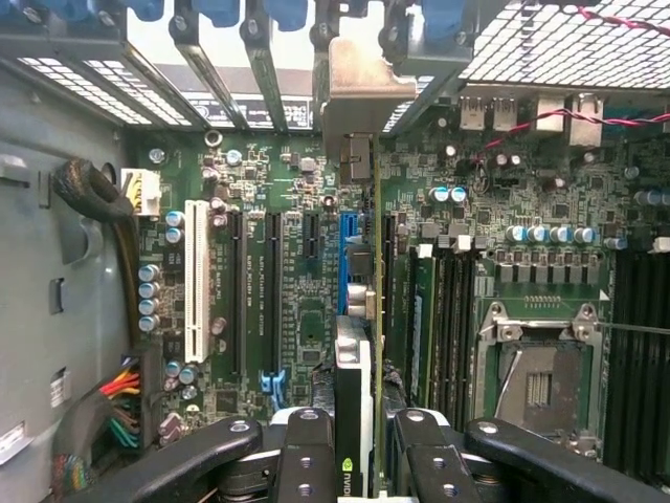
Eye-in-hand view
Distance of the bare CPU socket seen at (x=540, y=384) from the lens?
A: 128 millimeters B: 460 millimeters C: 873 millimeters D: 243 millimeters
D
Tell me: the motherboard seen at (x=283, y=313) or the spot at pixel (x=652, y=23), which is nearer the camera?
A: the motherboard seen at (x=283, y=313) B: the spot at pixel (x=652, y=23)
B
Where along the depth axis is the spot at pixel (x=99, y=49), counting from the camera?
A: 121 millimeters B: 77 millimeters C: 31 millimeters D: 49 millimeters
A
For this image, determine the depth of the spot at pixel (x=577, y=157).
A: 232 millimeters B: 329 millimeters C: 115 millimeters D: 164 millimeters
A
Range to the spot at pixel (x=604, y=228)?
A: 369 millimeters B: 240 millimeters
B
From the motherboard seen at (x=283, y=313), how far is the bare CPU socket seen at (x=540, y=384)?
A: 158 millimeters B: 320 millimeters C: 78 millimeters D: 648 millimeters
A
